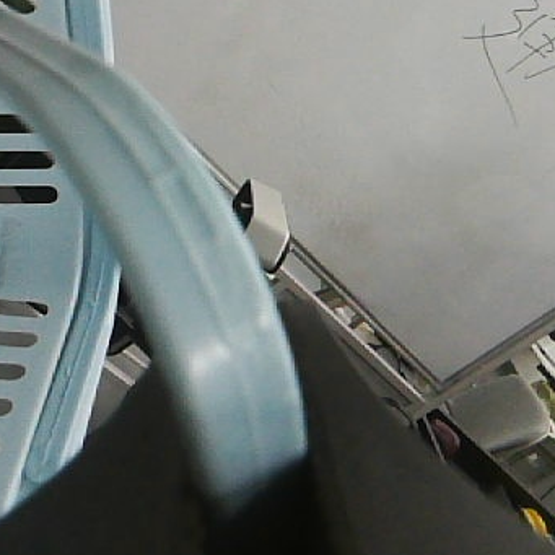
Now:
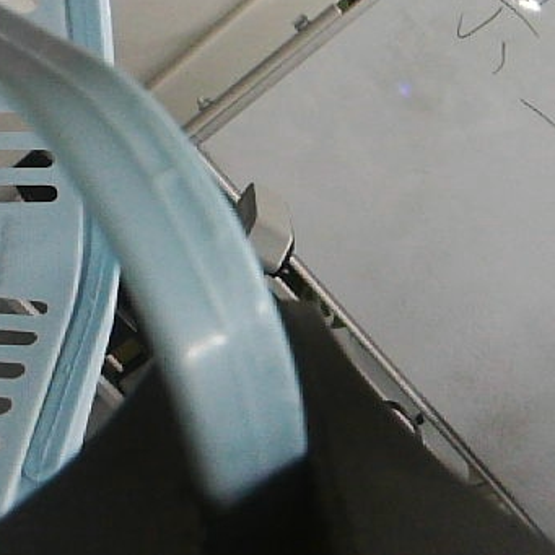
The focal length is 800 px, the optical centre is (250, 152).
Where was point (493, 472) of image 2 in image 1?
[340, 279]
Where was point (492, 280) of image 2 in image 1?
[335, 88]
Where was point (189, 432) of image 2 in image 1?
on the gripper
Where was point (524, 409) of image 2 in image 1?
[369, 214]
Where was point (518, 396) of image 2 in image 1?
[362, 202]
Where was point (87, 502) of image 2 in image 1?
on the gripper
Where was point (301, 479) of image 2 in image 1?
on the gripper
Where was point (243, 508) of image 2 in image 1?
on the gripper
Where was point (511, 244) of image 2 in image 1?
[354, 49]
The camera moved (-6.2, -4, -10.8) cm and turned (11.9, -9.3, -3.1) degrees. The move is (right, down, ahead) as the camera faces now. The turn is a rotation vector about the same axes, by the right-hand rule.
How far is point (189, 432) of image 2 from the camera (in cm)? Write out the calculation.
In image 1: it moves with the camera, so can't triangulate
Depth ~ 8.0 cm
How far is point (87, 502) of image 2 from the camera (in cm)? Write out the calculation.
In image 1: it moves with the camera, so can't triangulate
Depth ~ 7.4 cm
